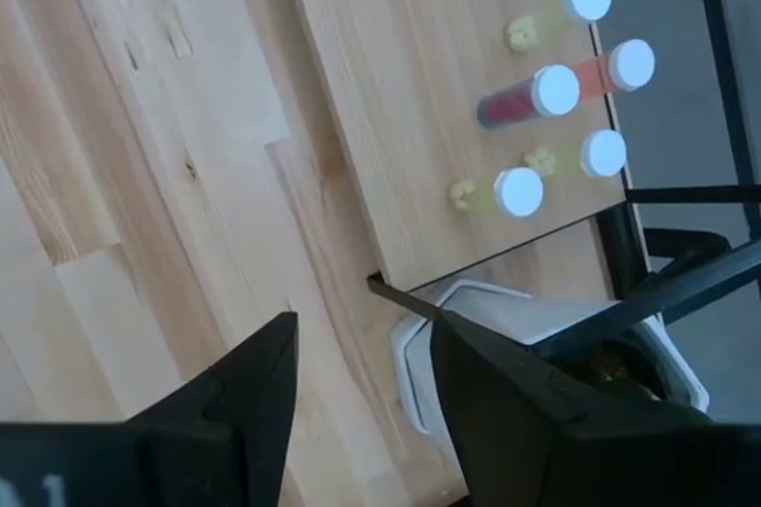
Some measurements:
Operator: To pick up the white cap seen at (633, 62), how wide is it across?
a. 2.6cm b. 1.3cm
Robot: a
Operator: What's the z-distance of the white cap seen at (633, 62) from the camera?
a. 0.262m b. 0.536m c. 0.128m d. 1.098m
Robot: a
